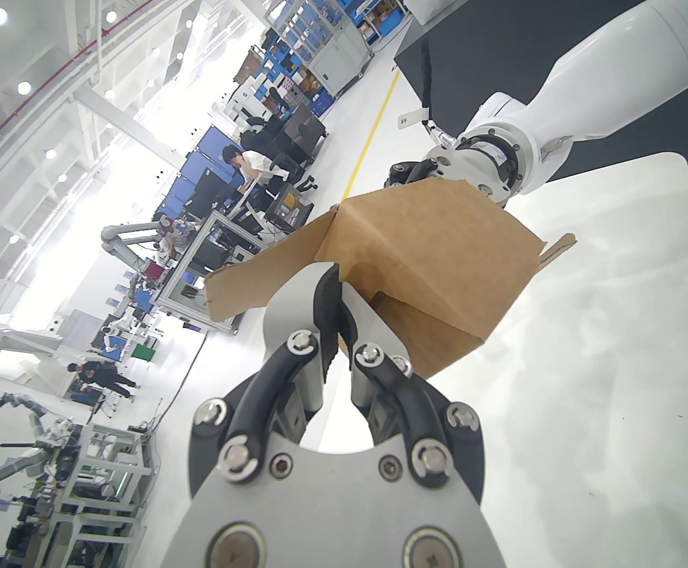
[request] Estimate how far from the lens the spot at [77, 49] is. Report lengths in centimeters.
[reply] ~471.7 cm.
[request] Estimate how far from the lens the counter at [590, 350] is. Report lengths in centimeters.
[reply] ~32.1 cm.
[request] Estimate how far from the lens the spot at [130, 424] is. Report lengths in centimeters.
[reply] ~466.0 cm.
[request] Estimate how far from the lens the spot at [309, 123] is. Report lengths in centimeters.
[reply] ~421.7 cm.
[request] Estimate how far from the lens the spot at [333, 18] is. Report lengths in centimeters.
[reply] ~472.3 cm.
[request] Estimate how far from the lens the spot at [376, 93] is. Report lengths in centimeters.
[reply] ~373.3 cm.
